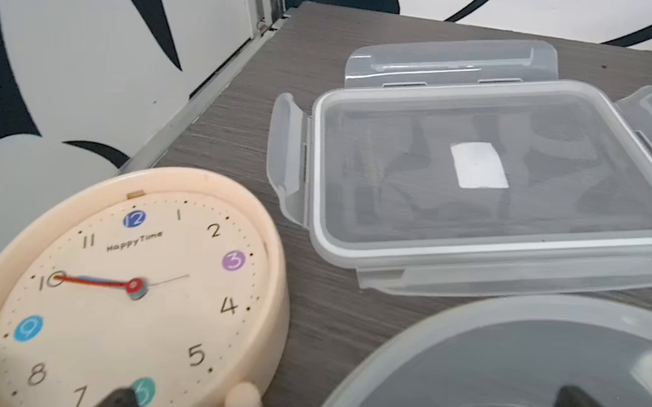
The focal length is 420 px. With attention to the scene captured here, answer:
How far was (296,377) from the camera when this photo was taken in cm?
19.1

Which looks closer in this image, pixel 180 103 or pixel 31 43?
pixel 31 43

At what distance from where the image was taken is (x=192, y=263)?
0.647 ft

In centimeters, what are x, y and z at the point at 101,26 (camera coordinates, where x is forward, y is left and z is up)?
(30.6, 16.4, 12.2)

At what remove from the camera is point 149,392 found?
164 mm

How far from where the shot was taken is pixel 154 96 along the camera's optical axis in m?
0.366

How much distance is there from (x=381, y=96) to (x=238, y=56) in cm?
20.8

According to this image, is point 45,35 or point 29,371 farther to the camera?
point 45,35

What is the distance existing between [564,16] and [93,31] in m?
0.409

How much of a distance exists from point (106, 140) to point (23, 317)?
0.597 ft

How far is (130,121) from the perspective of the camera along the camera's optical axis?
35.1 centimetres

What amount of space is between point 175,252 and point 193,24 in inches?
10.27

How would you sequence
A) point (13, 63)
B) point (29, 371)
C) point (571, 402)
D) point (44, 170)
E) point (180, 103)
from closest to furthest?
1. point (571, 402)
2. point (29, 371)
3. point (13, 63)
4. point (44, 170)
5. point (180, 103)

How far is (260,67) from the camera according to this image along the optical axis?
0.365 m

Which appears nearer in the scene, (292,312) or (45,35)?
(292,312)

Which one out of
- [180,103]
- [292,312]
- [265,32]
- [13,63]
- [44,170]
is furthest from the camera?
[265,32]

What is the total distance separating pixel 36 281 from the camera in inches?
7.77

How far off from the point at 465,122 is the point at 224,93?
189mm

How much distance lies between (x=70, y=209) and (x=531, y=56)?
320mm

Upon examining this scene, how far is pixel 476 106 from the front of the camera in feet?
0.974

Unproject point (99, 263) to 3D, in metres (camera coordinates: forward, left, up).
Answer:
(0.201, 0.105, -0.025)

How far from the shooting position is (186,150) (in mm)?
293

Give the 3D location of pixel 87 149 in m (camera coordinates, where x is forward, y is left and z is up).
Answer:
(0.323, 0.180, 0.040)
